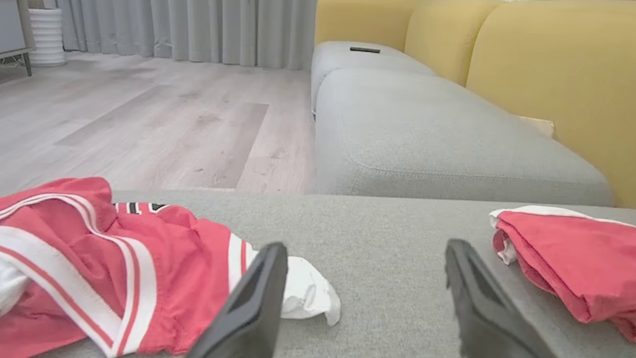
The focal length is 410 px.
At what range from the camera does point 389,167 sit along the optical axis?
28.55 inches

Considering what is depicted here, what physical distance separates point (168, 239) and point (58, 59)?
135.11 inches

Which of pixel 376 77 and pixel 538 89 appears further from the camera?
pixel 376 77

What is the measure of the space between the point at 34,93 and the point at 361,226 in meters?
2.555

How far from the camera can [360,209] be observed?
1.533 ft

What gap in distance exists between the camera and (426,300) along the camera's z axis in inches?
12.13

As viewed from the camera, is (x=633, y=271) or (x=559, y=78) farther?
(x=559, y=78)

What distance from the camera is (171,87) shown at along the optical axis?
110.06 inches

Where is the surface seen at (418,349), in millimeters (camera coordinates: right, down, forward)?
(68, 116, 264)

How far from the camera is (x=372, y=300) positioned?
30.7 cm

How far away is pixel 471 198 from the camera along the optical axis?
0.721 metres

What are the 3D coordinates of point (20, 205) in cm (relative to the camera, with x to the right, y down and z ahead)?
(-20.6, 1.9, 30.1)

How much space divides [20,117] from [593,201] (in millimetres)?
2286

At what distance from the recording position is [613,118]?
0.826m

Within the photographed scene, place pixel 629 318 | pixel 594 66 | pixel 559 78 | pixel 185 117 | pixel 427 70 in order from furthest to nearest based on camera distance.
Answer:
1. pixel 185 117
2. pixel 427 70
3. pixel 559 78
4. pixel 594 66
5. pixel 629 318

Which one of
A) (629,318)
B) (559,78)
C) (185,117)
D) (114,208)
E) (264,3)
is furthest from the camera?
(264,3)

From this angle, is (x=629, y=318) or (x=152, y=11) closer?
(x=629, y=318)

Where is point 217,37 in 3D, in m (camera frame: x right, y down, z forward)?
(-0.860, -1.227, 3.779)

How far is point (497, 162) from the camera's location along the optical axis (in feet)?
2.463

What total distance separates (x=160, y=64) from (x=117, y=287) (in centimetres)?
356.7

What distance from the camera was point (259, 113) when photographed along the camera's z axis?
7.636 ft

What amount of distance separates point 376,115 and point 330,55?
125.3 cm

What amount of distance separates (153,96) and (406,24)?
5.503ft
